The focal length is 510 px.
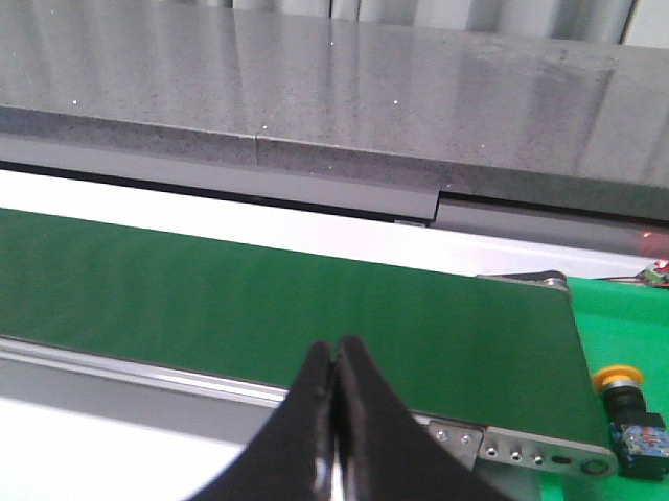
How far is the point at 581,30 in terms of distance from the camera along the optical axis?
102.1 centimetres

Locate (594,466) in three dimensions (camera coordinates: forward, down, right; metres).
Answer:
(0.319, 0.140, 0.161)

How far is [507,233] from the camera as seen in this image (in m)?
0.620

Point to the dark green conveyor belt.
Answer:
(294, 303)

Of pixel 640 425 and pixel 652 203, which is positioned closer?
pixel 640 425

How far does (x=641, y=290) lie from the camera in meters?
0.496

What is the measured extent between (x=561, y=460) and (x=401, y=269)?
0.185 m

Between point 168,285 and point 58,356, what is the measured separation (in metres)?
0.093

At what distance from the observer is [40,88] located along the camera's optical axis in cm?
67.3

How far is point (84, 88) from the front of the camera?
0.680 meters

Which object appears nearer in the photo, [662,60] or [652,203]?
[652,203]

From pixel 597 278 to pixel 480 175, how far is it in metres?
0.166

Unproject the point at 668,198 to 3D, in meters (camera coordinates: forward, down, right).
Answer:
(0.539, -0.041, 0.350)

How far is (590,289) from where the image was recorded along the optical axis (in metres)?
0.499

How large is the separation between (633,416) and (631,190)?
10.25 inches

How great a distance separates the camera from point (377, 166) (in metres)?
0.582

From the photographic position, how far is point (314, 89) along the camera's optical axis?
2.362 ft

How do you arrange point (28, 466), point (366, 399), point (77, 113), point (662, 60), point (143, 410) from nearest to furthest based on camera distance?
point (366, 399) < point (28, 466) < point (143, 410) < point (77, 113) < point (662, 60)

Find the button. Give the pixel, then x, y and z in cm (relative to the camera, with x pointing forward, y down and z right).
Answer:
[627, 403], at (38.8, 12.3, 22.1)
